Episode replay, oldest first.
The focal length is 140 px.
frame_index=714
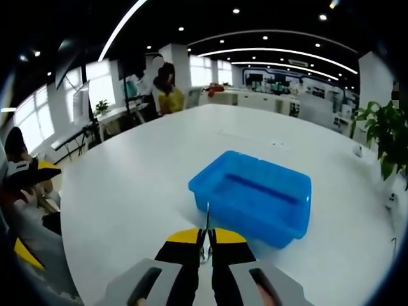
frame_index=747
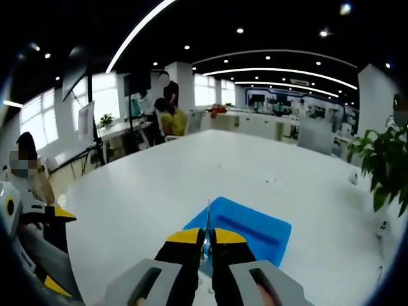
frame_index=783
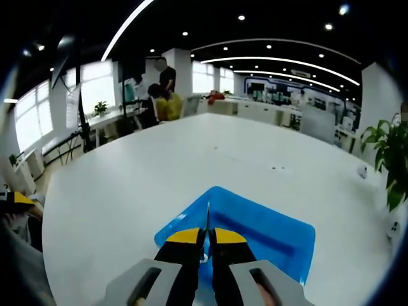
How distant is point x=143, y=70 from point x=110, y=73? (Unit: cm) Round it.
297 cm

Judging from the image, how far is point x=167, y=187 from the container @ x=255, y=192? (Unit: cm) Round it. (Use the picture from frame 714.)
17 cm

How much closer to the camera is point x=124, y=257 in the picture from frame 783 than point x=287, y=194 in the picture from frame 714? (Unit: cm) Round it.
7 cm

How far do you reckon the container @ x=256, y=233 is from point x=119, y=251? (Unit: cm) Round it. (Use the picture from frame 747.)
29 cm

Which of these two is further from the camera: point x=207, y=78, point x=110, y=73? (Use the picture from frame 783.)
point x=207, y=78

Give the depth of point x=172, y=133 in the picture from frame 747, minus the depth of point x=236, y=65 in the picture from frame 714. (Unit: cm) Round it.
-270 cm

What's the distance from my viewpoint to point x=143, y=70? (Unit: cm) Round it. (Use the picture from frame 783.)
117 cm

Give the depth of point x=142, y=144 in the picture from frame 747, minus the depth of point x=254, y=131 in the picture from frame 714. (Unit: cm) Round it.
176 cm

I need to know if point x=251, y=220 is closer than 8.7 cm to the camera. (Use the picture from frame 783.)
no

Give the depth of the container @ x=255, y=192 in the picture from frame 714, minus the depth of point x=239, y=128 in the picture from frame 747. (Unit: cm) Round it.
-242 cm

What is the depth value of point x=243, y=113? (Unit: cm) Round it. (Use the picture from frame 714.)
74 cm

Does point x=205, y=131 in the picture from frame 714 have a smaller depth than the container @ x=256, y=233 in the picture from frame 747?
no

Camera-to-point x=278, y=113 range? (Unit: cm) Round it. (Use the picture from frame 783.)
218 cm

